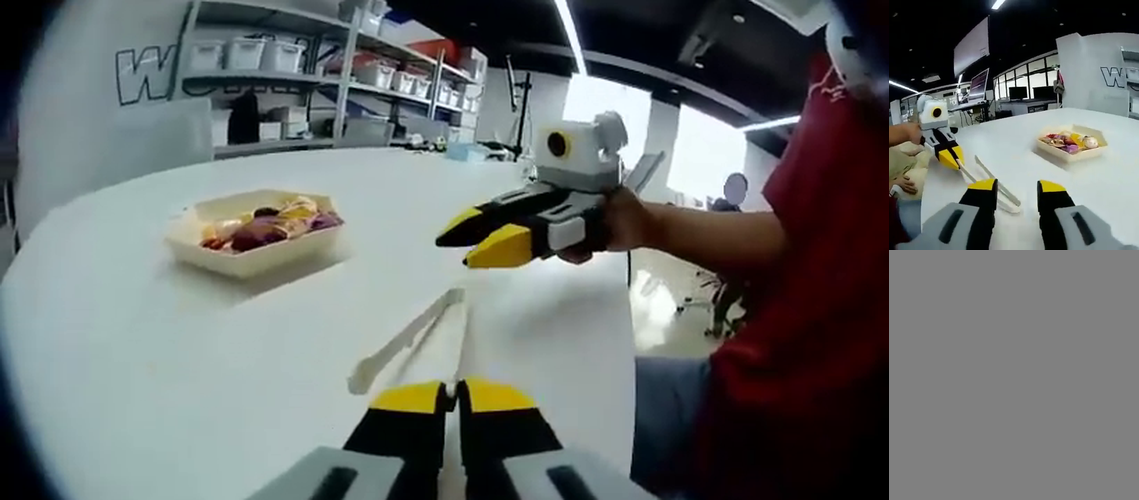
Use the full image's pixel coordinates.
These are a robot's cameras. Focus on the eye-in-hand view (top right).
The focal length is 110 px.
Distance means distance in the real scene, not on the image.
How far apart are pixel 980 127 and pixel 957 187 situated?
0.43 metres

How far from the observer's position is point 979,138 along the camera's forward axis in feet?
1.35

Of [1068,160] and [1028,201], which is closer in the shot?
[1028,201]

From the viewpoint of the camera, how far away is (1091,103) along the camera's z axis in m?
1.94

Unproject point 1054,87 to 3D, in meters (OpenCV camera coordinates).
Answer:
(0.986, -0.937, 2.460)

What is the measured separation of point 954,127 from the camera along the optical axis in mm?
530

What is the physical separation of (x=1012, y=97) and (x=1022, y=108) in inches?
26.51

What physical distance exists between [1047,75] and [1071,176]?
12.422 feet

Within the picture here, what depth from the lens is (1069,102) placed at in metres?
2.33

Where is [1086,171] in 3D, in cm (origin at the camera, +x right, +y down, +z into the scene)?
(14.3, 9.0, 16.9)

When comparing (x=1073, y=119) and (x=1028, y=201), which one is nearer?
(x=1028, y=201)

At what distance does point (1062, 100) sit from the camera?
2479 millimetres

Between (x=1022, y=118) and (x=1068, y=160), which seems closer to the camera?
(x=1068, y=160)

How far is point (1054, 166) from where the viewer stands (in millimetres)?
207

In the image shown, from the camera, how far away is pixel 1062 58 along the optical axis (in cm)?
216.2

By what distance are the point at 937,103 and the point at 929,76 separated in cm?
499.5

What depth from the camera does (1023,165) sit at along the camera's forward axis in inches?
8.85

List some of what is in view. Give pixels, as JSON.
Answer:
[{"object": "white counter", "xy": [1134, 177]}]
